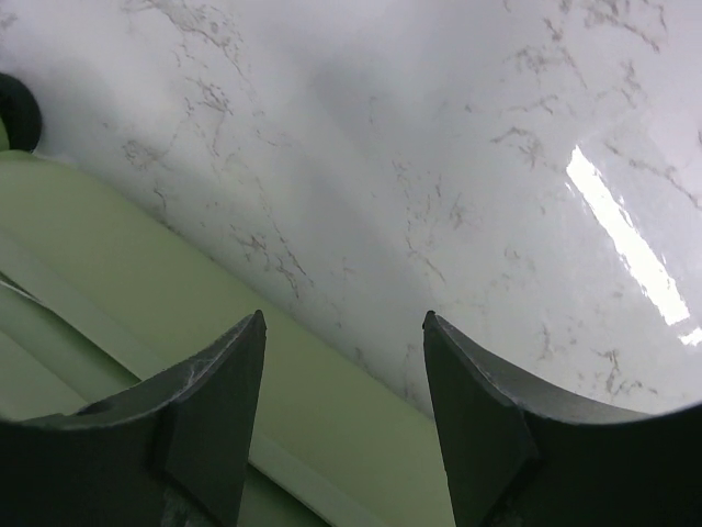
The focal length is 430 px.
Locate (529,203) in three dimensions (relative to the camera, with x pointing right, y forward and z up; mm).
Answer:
(77, 182, 26)

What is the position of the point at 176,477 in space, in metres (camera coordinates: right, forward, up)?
(-0.030, 0.073, -0.036)

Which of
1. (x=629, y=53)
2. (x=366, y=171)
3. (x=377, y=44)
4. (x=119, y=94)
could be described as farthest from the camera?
(x=119, y=94)

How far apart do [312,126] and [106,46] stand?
126mm

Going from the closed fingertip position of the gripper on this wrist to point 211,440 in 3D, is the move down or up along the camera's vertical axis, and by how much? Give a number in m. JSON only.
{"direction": "down", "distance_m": 0.017}

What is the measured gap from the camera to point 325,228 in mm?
223

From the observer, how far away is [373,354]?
24.2 cm

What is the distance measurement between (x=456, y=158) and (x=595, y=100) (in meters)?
0.06

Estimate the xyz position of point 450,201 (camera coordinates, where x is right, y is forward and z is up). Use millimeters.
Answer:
(46, 194, 28)

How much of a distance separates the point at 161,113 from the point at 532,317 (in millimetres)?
218

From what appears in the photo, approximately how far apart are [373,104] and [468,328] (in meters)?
0.12

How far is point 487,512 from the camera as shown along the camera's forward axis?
0.08m

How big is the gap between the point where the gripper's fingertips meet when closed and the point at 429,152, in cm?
8.9

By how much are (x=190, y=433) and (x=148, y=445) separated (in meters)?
0.02

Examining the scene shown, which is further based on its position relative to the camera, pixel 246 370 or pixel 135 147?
pixel 135 147

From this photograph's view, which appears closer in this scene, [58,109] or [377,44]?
[377,44]

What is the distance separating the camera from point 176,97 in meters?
0.22

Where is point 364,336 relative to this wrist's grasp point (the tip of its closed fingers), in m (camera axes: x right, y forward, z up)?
(0.011, 0.091, -0.019)

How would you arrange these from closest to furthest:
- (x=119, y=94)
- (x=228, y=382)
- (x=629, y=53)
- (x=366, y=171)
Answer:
(x=228, y=382) < (x=629, y=53) < (x=366, y=171) < (x=119, y=94)

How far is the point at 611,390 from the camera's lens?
20.0 centimetres

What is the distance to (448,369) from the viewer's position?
111mm

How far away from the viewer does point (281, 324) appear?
9.15 inches

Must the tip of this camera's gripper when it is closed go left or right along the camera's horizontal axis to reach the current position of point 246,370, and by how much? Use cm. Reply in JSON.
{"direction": "left", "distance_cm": 2.7}

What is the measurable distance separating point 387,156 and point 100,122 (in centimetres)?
17.5

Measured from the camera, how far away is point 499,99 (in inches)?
6.74

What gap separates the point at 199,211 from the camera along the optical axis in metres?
0.25

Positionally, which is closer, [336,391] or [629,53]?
[629,53]
